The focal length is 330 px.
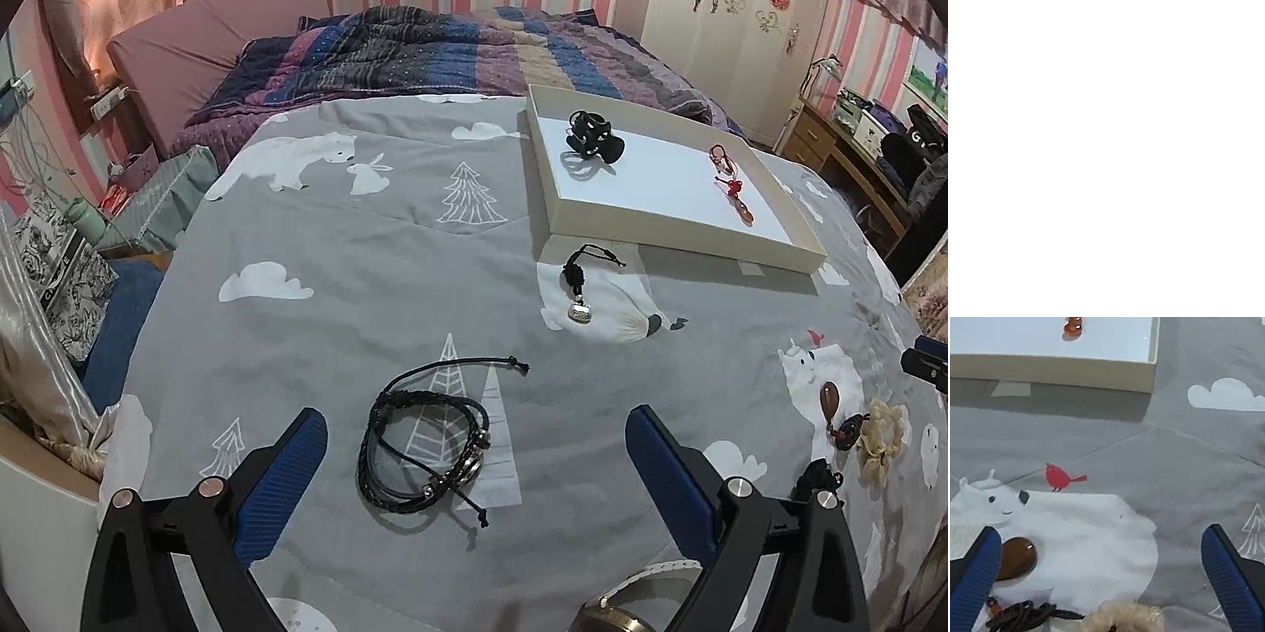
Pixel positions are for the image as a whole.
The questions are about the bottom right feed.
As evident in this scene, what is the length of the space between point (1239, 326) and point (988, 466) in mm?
279

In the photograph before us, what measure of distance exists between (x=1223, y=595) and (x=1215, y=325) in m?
0.288

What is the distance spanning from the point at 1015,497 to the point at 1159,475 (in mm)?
102

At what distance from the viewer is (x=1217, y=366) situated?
27.4cm

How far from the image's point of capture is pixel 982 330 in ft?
1.013

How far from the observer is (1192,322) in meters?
0.302

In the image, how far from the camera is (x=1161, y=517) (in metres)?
0.214

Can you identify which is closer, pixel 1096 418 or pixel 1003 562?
pixel 1003 562

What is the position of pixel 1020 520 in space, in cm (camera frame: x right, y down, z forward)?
(-5.8, 3.2, 21.4)

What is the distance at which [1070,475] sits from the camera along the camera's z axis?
0.229 m

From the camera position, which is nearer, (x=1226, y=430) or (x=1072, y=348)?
(x=1226, y=430)

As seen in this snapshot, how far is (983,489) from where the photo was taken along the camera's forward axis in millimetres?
226

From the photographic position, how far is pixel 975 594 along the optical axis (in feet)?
0.303

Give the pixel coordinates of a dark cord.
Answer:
[1022,617]

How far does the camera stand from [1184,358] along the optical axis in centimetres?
27.9

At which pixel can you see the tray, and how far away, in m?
(1014, 365), 0.251 m

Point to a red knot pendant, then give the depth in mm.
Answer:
(1076,318), 300 mm

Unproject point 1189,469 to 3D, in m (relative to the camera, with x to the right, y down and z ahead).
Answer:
(0.059, -0.003, 0.230)

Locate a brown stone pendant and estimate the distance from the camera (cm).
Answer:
(1019, 559), 19.5 cm

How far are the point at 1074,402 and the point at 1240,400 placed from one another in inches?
5.50

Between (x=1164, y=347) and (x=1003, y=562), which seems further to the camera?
(x=1164, y=347)
